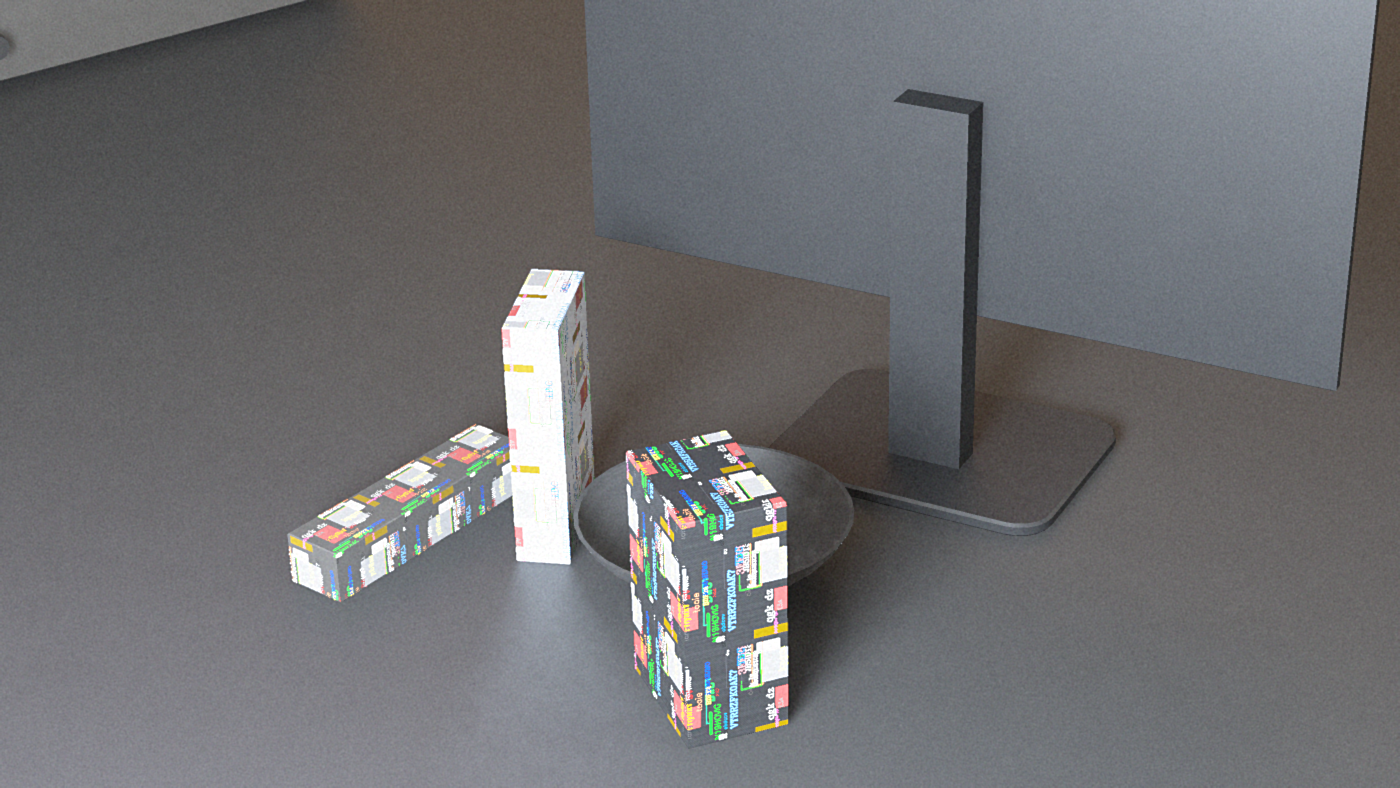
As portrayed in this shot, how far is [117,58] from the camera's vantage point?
2652mm

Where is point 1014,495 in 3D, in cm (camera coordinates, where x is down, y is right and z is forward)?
(7.1, 21.9, 183.2)

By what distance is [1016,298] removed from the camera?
1.813 metres

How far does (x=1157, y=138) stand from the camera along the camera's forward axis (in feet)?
5.606

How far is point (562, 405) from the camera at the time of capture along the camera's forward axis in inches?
68.09

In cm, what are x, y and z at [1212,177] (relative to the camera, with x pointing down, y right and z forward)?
(-14.0, 33.1, 170.2)

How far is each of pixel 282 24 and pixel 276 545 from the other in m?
1.044

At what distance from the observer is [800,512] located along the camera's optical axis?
180.7 centimetres

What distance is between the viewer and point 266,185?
236.2cm

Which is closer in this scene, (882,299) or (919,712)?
(919,712)

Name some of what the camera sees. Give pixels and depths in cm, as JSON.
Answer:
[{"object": "box", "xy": [402, 514], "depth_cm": 177.4}]

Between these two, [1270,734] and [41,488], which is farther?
[41,488]

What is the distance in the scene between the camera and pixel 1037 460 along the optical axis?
1874mm

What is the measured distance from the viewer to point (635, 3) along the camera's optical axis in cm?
185.9

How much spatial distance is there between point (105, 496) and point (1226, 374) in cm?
83.9

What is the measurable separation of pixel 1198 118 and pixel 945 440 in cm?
30.8

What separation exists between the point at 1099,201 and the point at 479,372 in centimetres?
53.3

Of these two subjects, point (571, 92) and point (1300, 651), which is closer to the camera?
point (1300, 651)
